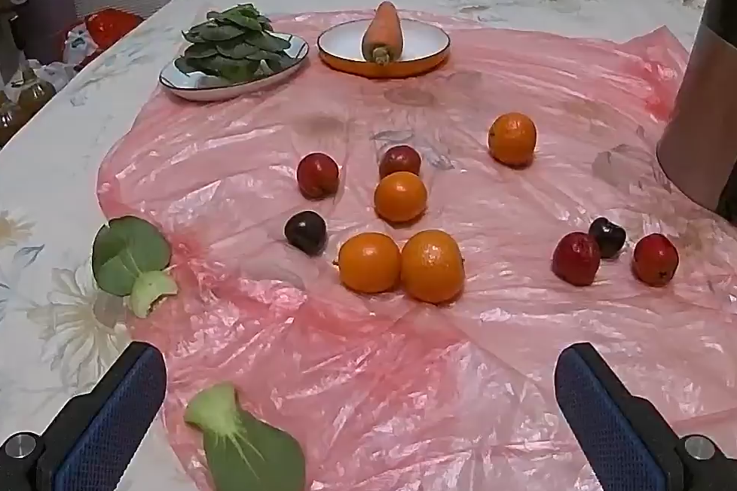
**Question:** Would you mind estimating how wide the orange at (430,260) is (m)?
**Answer:** 0.038

**Question:** Which is farther away in this picture, the green leaf at (129,246) or the carrot?
**Answer:** carrot

**Question:** Depth reading at the orange at (430,260) (m)?
**Answer:** 0.273

